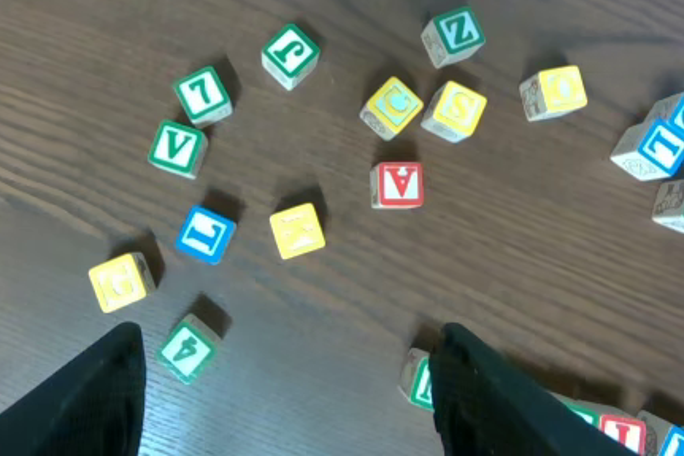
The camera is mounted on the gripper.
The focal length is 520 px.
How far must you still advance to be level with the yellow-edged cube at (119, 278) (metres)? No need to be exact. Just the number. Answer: 0.20
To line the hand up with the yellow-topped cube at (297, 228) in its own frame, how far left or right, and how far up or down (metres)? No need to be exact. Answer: 0.01 to the right, then 0.11 down
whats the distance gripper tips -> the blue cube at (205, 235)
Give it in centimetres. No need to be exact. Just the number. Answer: 25
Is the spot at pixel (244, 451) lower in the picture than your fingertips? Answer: yes
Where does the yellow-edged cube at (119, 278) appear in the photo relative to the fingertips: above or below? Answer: above
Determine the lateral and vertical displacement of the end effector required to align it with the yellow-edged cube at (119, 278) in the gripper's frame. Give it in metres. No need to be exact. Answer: 0.11 to the left, then 0.14 down
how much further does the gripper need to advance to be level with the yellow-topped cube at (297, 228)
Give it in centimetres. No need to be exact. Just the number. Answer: 22
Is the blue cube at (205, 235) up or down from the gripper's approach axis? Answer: down
